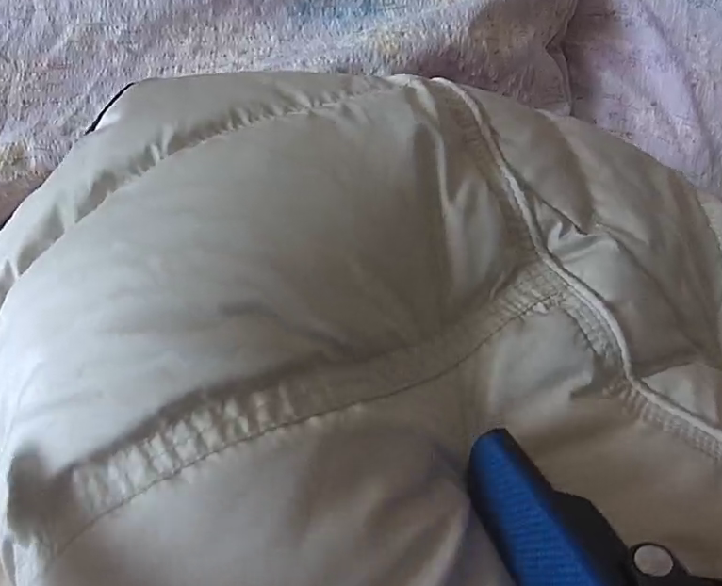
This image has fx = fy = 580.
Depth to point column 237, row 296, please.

103mm.

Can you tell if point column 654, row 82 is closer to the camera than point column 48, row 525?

No.

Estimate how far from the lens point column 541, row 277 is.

142mm.

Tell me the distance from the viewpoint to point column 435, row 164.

139mm.

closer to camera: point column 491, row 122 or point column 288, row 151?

Point column 288, row 151.

